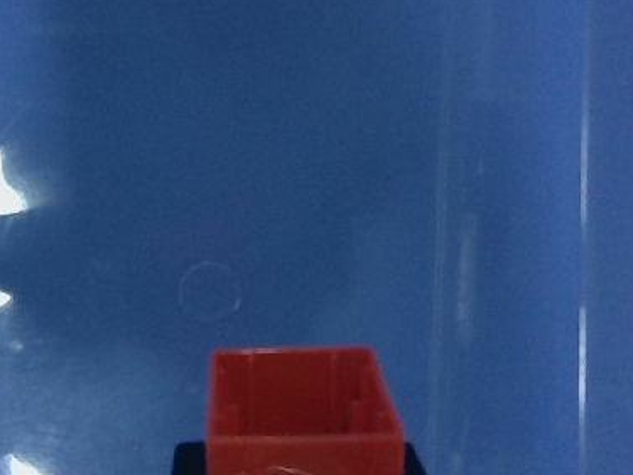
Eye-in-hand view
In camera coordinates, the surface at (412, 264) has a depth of 0.216 m.
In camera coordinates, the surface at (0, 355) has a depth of 0.190 m.
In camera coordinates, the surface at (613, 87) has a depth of 0.214 m.
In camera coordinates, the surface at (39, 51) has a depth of 0.177 m.
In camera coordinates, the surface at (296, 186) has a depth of 0.202 m.
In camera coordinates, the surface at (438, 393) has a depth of 0.227 m.
